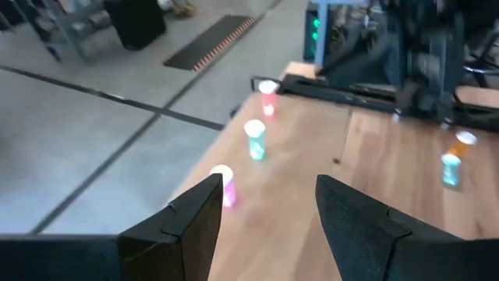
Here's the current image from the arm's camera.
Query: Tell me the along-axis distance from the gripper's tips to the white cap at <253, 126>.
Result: About 0.259 m.
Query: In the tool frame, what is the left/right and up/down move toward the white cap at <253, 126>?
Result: Left by 0.007 m and down by 0.048 m.
